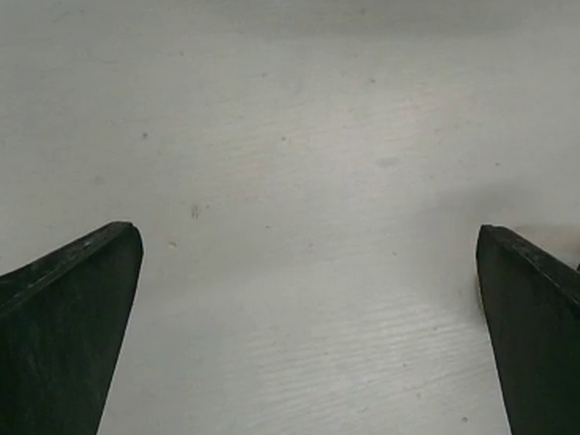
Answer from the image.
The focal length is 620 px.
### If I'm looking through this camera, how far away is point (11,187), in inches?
11.9

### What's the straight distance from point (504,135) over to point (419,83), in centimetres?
5.6

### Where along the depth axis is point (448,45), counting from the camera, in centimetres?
33.1

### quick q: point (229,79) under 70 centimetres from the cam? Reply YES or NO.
YES.

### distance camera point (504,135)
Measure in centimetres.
33.3

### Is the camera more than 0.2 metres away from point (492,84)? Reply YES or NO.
YES.

